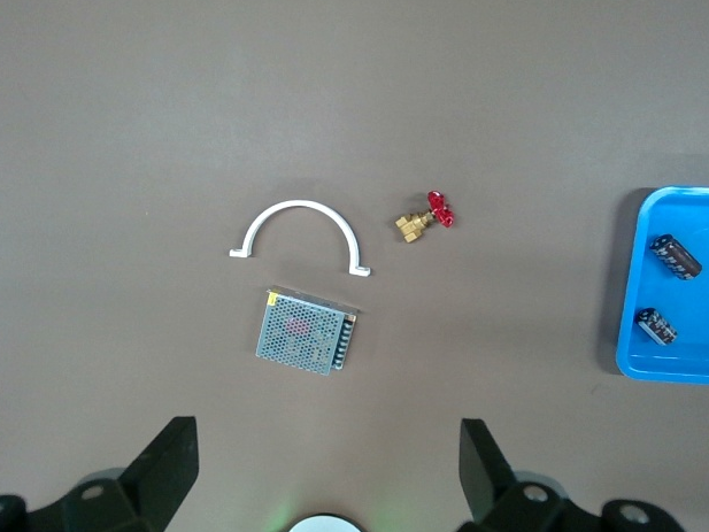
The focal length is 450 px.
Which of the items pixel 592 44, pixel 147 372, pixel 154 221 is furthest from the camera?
pixel 147 372

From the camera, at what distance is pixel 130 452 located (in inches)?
28.49

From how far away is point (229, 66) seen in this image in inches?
23.91

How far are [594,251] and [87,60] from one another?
75.1 cm

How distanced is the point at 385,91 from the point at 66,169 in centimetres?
47.6

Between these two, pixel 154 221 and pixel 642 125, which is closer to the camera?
pixel 642 125

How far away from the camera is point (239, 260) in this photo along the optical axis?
0.653 m

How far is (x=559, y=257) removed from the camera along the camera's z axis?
24.26 inches

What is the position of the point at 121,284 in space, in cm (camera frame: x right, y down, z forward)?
(-35.5, 2.8, 67.5)

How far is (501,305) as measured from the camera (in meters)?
0.634

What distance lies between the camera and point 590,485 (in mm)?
670

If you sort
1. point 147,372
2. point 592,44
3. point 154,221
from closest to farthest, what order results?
point 592,44 → point 154,221 → point 147,372

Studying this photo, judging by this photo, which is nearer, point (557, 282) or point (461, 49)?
point (461, 49)

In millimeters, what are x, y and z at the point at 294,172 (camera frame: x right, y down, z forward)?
(-83, -130, 625)

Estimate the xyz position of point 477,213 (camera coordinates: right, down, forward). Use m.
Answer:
(0.169, -0.073, 0.614)

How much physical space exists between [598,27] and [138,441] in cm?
90.0

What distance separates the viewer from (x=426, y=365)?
658 mm

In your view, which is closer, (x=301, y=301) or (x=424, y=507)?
(x=301, y=301)

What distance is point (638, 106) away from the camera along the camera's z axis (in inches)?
22.63

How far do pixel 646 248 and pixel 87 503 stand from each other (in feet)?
2.247

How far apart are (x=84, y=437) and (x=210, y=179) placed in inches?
18.93

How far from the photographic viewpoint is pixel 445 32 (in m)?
0.579

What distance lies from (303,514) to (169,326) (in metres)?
0.374
